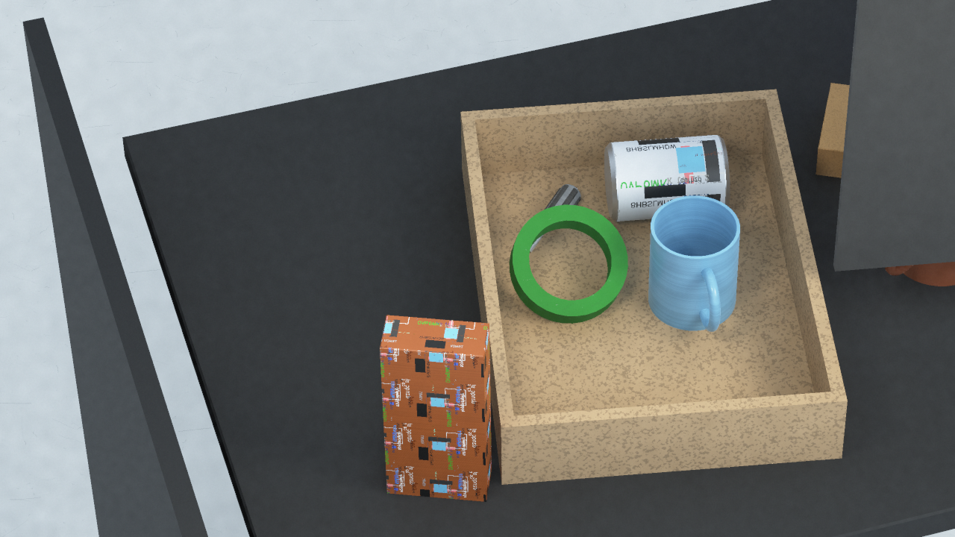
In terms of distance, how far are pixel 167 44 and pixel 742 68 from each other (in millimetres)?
1574

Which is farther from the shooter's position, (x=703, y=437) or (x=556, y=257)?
(x=556, y=257)

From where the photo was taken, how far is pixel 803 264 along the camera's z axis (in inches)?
116.98

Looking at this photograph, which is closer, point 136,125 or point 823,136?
point 823,136

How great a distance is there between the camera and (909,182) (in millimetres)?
2859

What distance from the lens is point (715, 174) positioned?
10.062 feet

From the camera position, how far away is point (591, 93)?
10.644 feet

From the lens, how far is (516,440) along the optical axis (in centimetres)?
285.3

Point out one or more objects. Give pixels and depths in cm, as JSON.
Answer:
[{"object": "mug", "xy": [693, 262], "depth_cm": 295.2}]

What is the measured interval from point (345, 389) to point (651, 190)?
0.346m

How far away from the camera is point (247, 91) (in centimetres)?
460.1

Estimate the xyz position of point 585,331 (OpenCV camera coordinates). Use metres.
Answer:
(0.098, 0.057, 3.016)

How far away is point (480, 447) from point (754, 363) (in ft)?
0.987

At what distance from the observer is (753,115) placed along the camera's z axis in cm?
313.9

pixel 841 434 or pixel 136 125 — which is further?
pixel 136 125

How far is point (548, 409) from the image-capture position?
116.11 inches

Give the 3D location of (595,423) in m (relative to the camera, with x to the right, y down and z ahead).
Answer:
(0.102, 0.133, 2.846)

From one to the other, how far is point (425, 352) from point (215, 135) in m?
0.543
